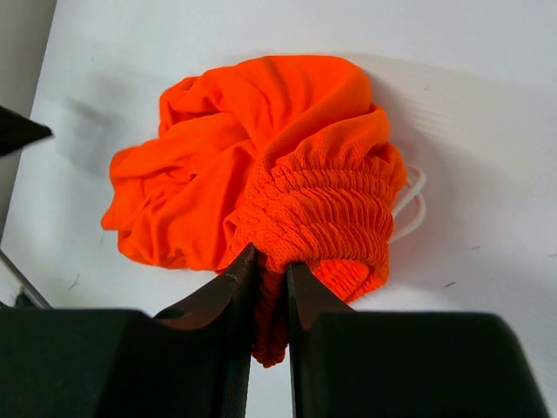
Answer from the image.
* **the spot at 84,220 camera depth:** 53.9 centimetres
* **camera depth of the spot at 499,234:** 26.3 centimetres
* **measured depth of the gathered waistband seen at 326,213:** 14.1 centimetres
